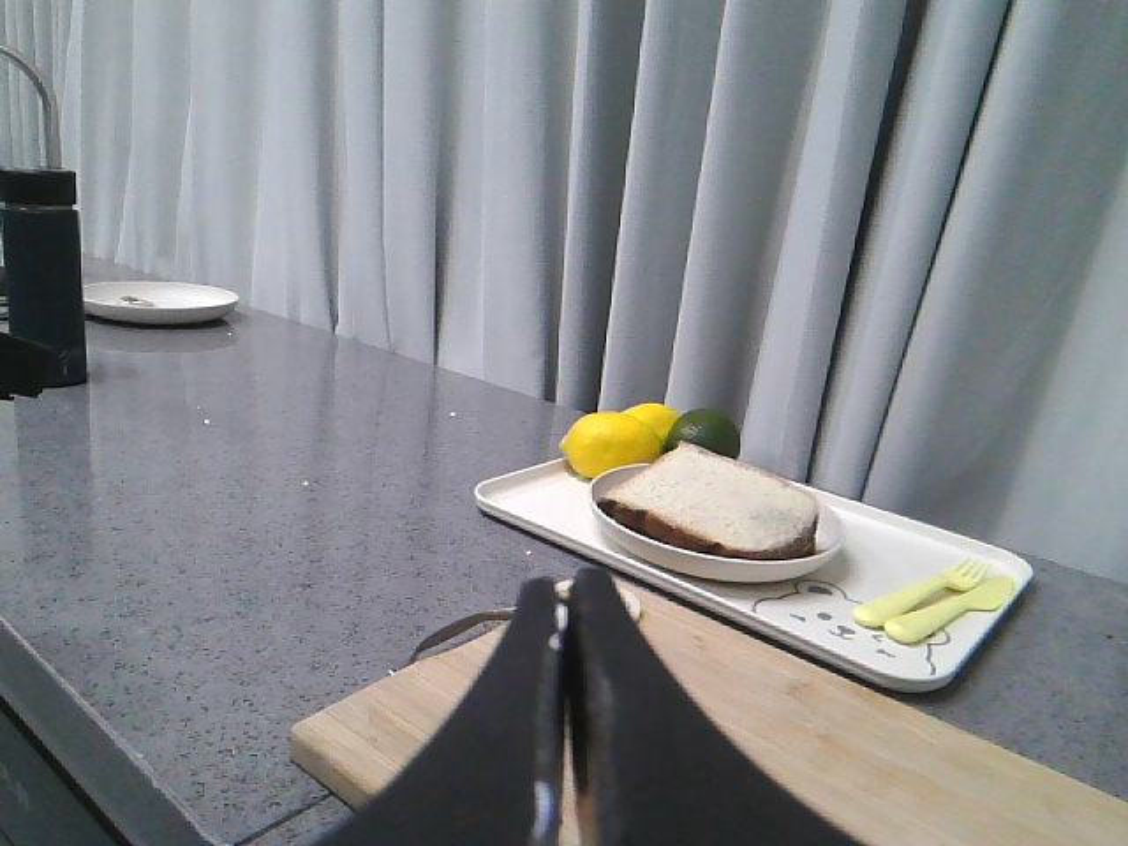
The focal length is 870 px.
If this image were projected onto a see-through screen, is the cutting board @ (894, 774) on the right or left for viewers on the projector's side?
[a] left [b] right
[b] right
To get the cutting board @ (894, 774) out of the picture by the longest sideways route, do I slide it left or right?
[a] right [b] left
[b] left
